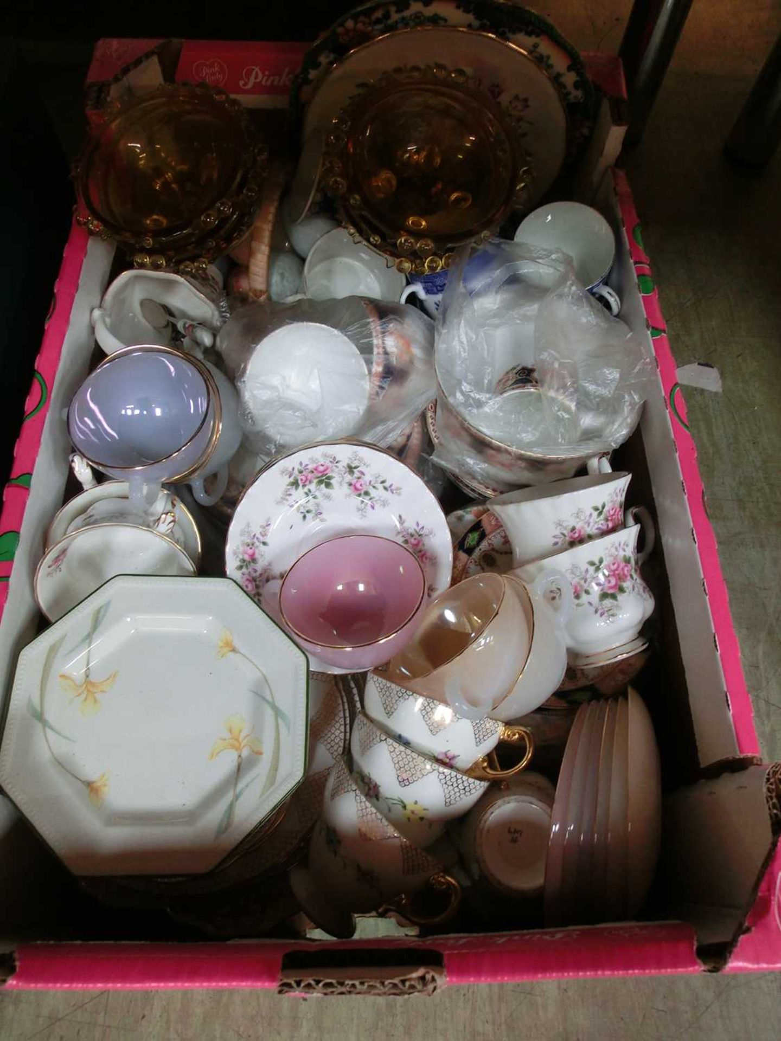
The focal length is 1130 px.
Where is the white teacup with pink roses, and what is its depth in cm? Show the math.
Pixel: (604, 586)
Opposite edges: (575, 661), (633, 507)
Span in pixels = √((633 - 575)² + (661 - 507)²) = 165 px
Physical span ≈ 10.9 cm
Depth = focal length · physical span / span in pixels = 1130 · 10.9 / 165 = 74.6 cm
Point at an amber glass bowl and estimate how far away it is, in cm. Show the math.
Pixel: (425, 165)
Opposite edges: (325, 162), (527, 167)
Span in pixels = √((527 - 325)² + (167 - 162)²) = 202 px
Physical span ≈ 15.0 cm
Depth = focal length · physical span / span in pixels = 1130 · 15.0 / 202 = 83.9 cm
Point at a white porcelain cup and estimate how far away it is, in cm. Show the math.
Pixel: (363, 863)
Opposite edges: (317, 826), (443, 919)
Span in pixels = √((443 - 317)² + (919 - 826)²) = 157 px
Physical span ≈ 9.8 cm
Depth = focal length · physical span / span in pixels = 1130 · 9.8 / 157 = 70.5 cm
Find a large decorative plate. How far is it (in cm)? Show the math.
Pixel: (484, 76)
Opposite edges: (345, 57), (565, 116)
Span in pixels = √((565 - 345)² + (116 - 57)²) = 228 px
Physical span ≈ 17.5 cm
Depth = focal length · physical span / span in pixels = 1130 · 17.5 / 228 = 86.7 cm
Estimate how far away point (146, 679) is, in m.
0.73
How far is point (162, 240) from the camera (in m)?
0.81
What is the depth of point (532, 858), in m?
0.74
